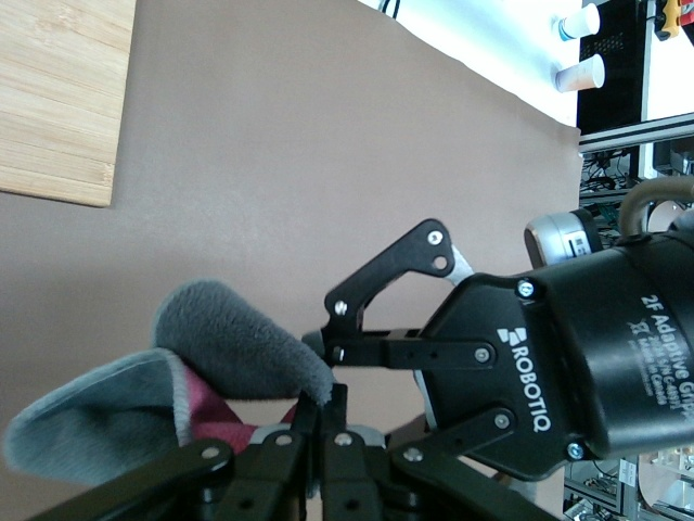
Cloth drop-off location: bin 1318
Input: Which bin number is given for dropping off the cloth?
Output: Bin 1318.
Input: The cloth at pixel (233, 342) — depth? A rough figure will do. Spell it out.
Output: sixteen centimetres
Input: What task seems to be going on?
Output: Handling or folding a cloth.
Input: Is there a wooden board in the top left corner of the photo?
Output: Yes, there is.
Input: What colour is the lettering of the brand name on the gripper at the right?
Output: The lettering is white.
Input: Compared with the point at (355, 286), is the point at (95, 127) closer to the camera? (yes/no)
Output: no
